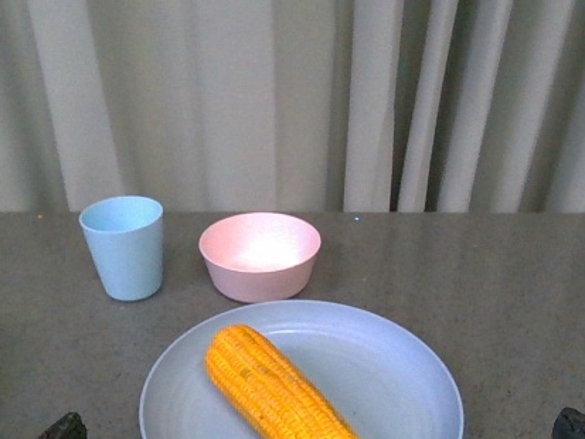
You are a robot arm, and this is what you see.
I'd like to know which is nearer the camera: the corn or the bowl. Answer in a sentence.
In the depth comparison of the corn and the bowl, the closer one is the corn.
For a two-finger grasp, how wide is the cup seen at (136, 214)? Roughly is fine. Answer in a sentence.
The physical width of the cup seen at (136, 214) comes out to 0.07 m.
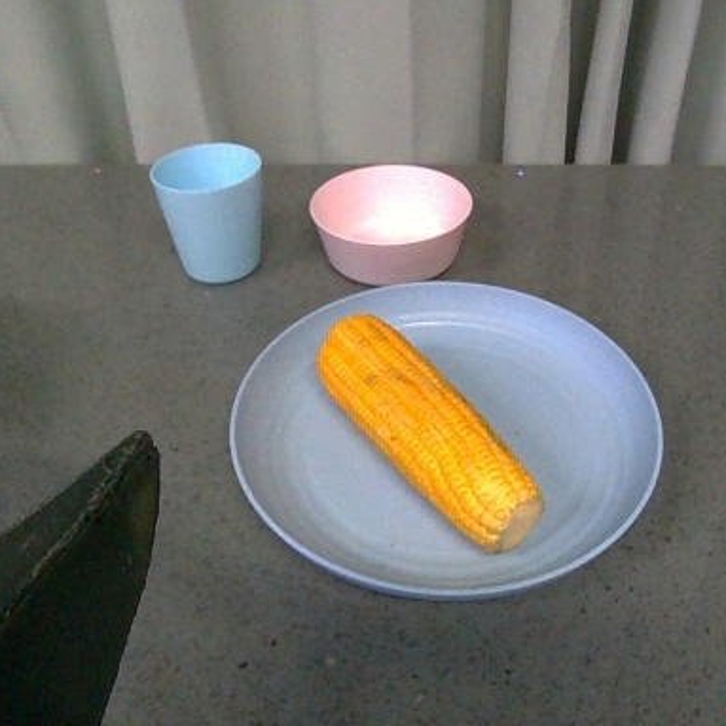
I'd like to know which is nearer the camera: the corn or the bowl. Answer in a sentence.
In the depth comparison of the corn and the bowl, the closer one is the corn.
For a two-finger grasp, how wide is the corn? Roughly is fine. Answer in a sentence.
The physical width of the corn comes out to 0.05 m.
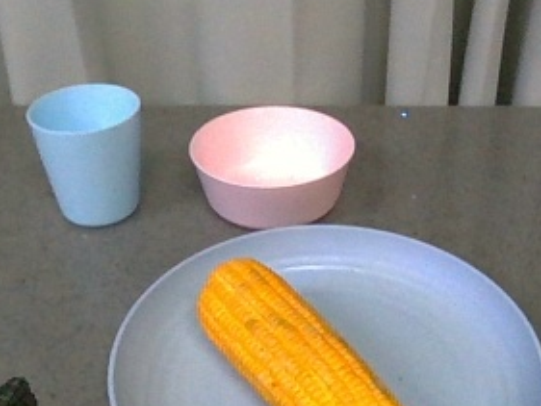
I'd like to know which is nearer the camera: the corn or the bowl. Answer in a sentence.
In the depth comparison of the corn and the bowl, the closer one is the corn.
